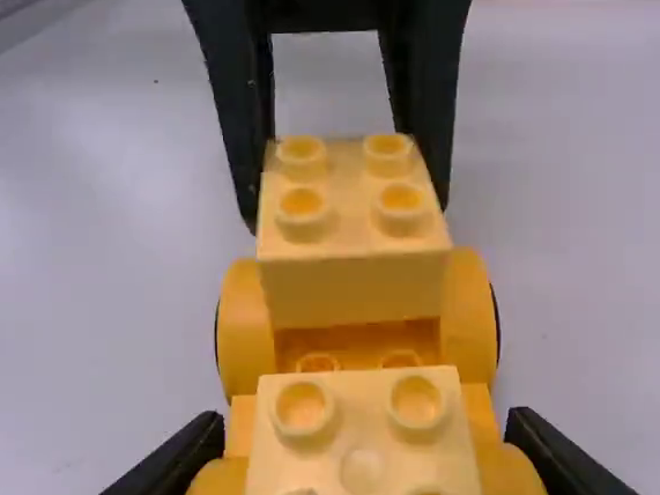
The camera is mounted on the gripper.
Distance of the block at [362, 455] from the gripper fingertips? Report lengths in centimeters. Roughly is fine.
About 3 centimeters from the block at [362, 455].
